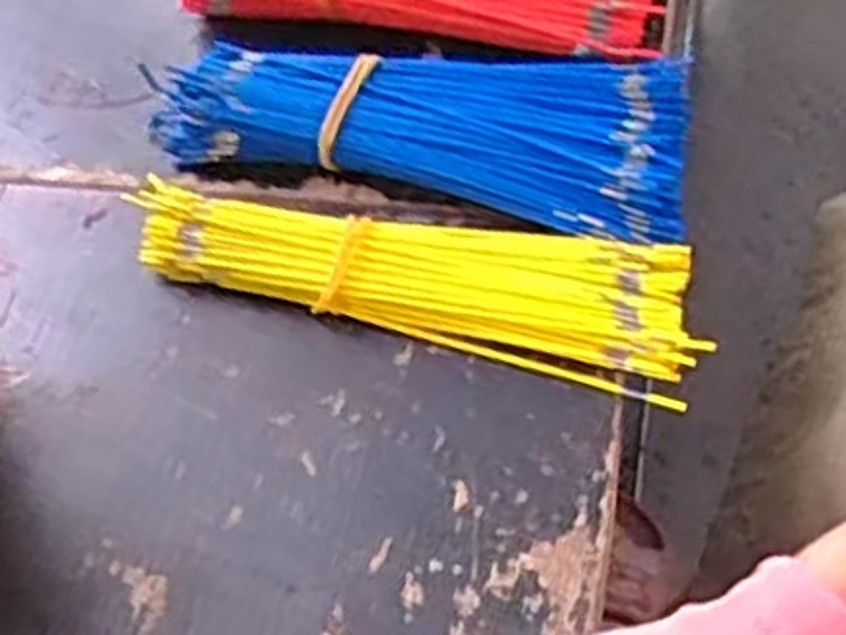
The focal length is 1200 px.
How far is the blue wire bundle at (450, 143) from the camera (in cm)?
56.2
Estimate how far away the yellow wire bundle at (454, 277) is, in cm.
51.3
